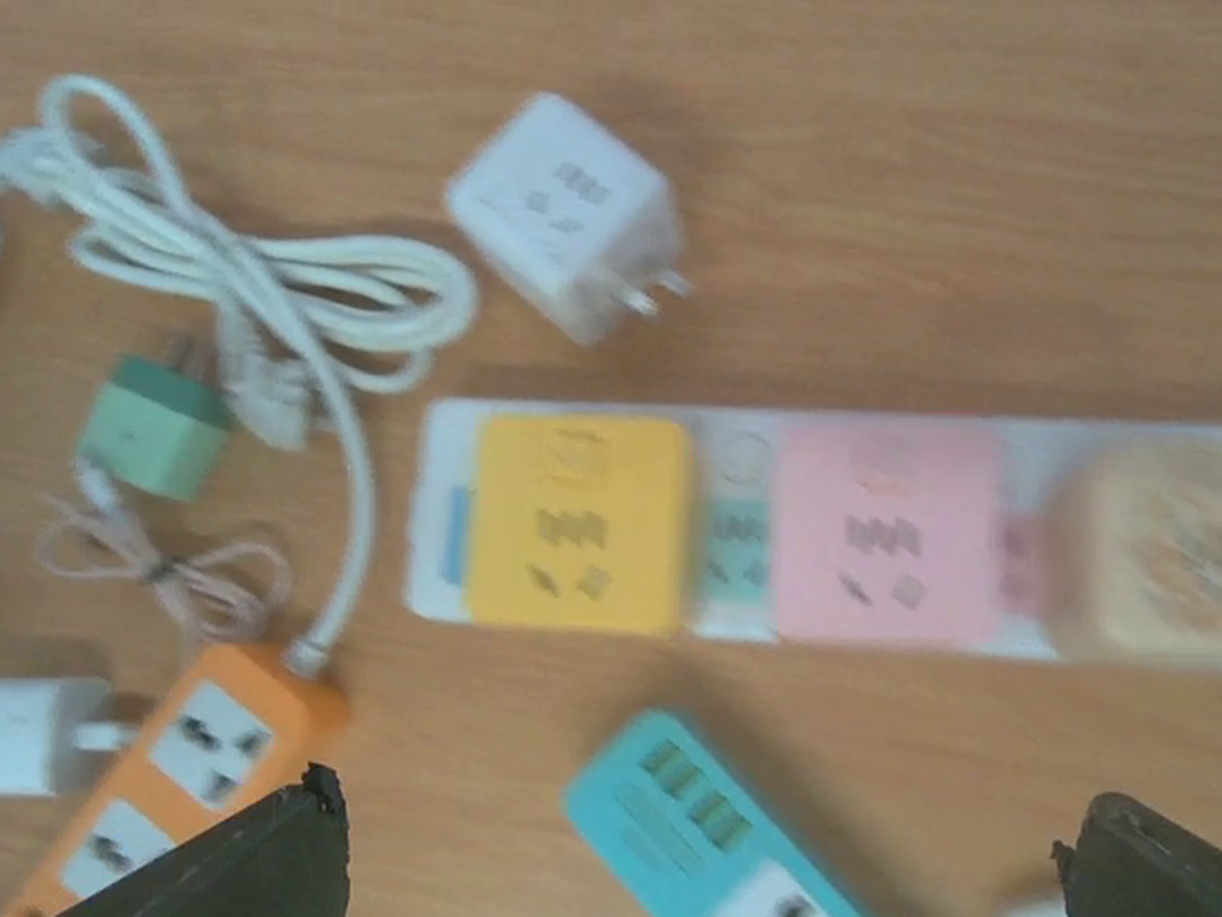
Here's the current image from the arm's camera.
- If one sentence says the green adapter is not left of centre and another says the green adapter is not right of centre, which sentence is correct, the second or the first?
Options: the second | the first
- the second
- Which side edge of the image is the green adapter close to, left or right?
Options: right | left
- left
